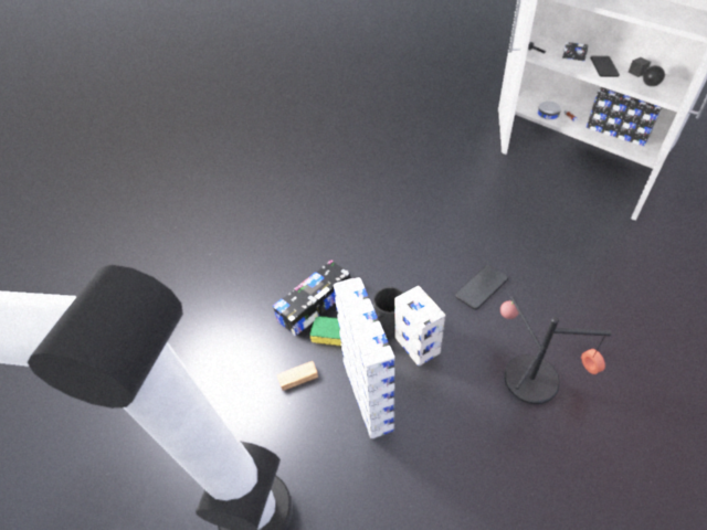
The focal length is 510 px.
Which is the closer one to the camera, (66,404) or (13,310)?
(13,310)

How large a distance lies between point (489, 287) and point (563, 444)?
1.482ft

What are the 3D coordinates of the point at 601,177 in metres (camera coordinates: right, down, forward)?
(0.850, -0.300, 1.686)

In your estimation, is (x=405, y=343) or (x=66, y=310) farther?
(x=405, y=343)

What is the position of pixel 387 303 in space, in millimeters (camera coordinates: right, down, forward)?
(91, 100, 1327)

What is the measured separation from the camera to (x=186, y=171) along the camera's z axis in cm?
181.9

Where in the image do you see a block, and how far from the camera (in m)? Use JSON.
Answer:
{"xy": [297, 375], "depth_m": 1.220}

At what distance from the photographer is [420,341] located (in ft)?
3.814

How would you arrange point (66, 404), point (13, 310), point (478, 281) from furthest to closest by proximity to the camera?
point (478, 281) > point (66, 404) > point (13, 310)

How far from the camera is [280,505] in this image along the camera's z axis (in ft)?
3.327

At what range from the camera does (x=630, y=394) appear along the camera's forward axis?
3.779 ft

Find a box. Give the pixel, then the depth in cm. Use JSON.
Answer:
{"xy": [419, 325], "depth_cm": 112.8}

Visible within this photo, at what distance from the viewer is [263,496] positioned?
2.940 feet

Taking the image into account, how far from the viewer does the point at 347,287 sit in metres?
1.022

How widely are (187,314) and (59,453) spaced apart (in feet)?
1.361

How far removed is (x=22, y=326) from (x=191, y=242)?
101.0 cm

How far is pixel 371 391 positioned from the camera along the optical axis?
3.187 feet

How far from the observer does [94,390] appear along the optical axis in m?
0.567

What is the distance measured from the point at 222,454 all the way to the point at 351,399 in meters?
0.461
